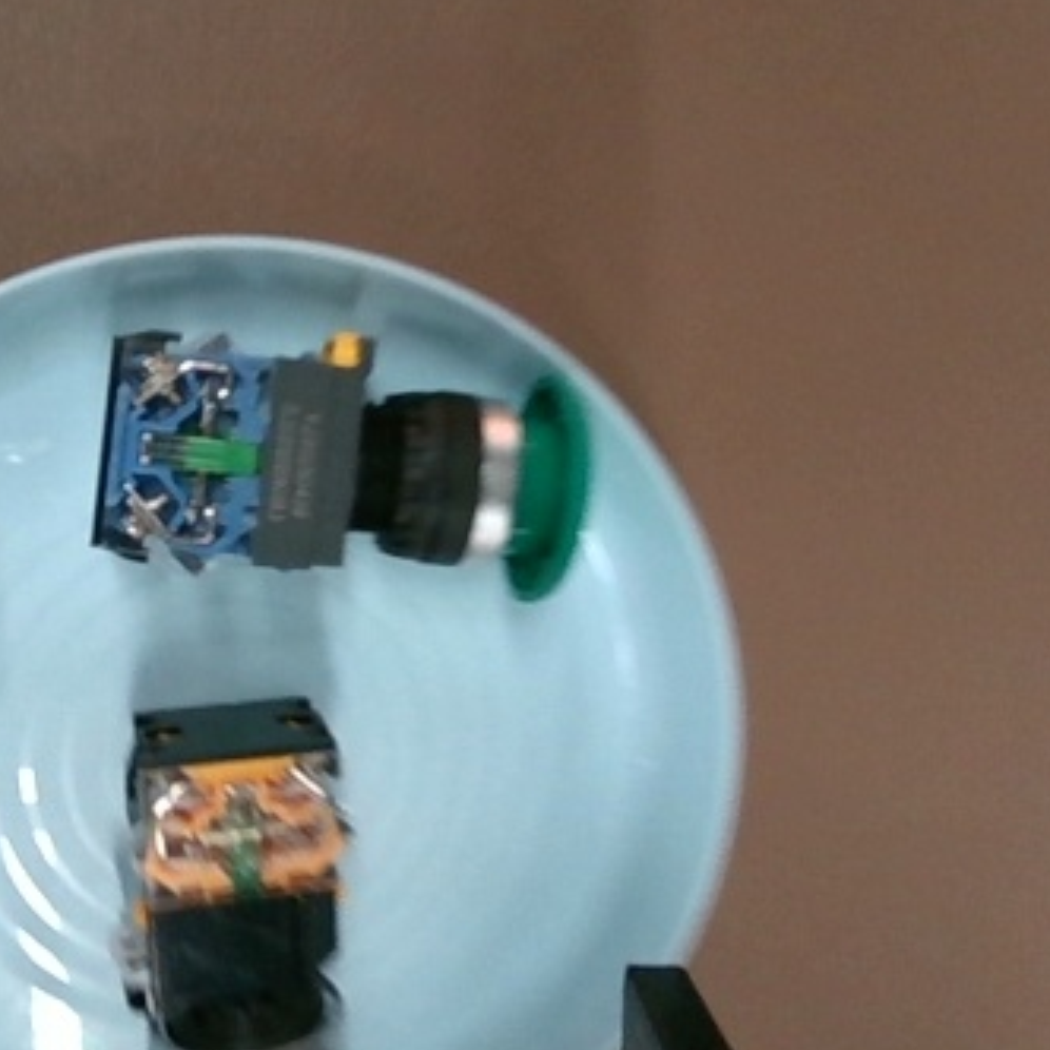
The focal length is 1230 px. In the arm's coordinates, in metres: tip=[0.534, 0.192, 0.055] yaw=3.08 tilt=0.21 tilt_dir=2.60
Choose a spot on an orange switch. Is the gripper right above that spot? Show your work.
Orange switch: pixel (235, 902)
Going straight down, the gripper lands at: (238, 871)
Error right in the picture: about -0.001 m
Error up in the picture: about -0.006 m
Picture right, in the arm's axes = (cos(yaw), sin(yaw)) = (cos(3.08), sin(3.08)) = (-0.998, 0.062)
Picture up, in the arm's axes = (-sin(yaw), cos(yaw)) = (-0.062, -0.998)
Move = error right * picture right + error up * picture up = -0.001 * (-0.998, 0.062) + (-0.006) * (-0.062, -0.998) = (0.001, 0.006) m
Target = tip + move = (0.534, 0.192) + (0.001, 0.006) = (0.535, 0.198) m
Length of the move = sqrt(0.001^2 + 0.006^2) = 0.006 m
Lined up (within 0.02 m)? 0.006 < 0.02, so yes
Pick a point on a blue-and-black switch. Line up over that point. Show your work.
Blue-and-black switch: pixel (330, 466)
Going straight down, the gripper lands at: (238, 871)
Error right in the picture: about 0.016 m
Error up in the picture: about 0.066 m
Picture right, in the arm's axes = (cos(yaw), sin(yaw)) = (cos(3.08), sin(3.08)) = (-0.998, 0.062)
Picture up, in the arm's axes = (-sin(yaw), cos(yaw)) = (-0.062, -0.998)
Move = error right * picture right + error up * picture up = 0.016 * (-0.998, 0.062) + 0.066 * (-0.062, -0.998) = (-0.020, -0.065) m
Target = tip + move = (0.534, 0.192) + (-0.020, -0.065) = (0.514, 0.127) m
Length of the move = sqrt((-0.020)^2 + (-0.065)^2) = 0.068 m
Lined up before moving (within 0.02 m)? 0.068 >= 0.02, so no
